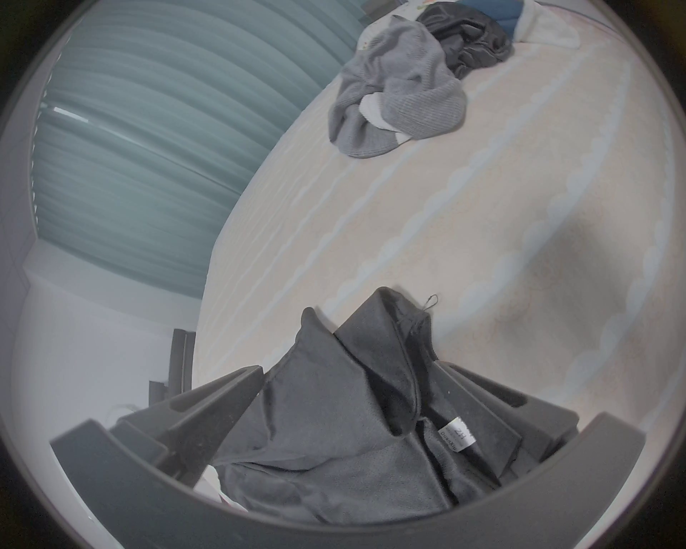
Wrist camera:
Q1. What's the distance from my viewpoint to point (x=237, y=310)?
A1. Depth: 392 millimeters.

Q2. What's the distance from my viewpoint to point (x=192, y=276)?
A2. Depth: 1831 millimeters.

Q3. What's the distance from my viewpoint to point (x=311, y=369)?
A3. Depth: 173 millimeters.

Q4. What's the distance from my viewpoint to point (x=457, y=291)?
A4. Depth: 112 millimeters.

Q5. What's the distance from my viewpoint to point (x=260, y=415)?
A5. Depth: 206 millimeters.

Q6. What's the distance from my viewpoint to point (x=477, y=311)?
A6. Depth: 99 millimeters.

